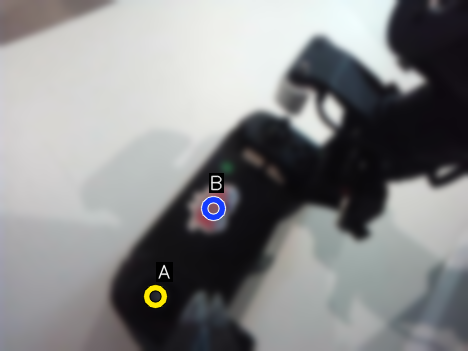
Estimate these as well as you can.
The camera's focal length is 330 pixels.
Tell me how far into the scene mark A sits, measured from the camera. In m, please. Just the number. 0.216
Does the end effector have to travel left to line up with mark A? Yes.
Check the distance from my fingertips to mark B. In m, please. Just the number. 0.171
